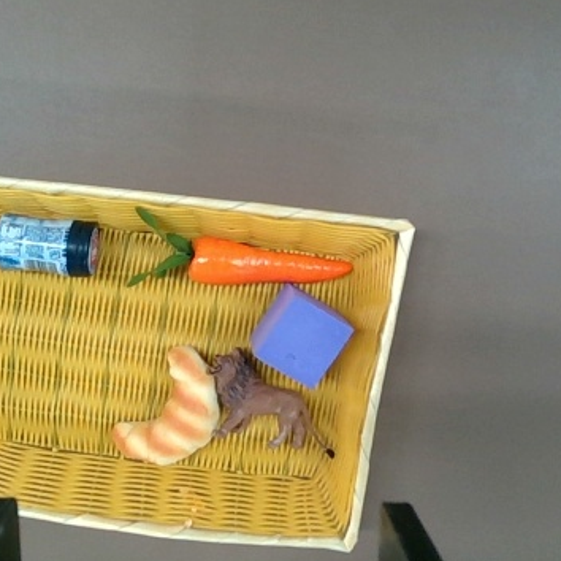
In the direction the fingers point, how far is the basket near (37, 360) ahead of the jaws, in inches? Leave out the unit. 15.9
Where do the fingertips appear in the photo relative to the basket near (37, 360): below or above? below
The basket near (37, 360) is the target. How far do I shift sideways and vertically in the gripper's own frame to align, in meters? 0.180 to the left / 0.050 down
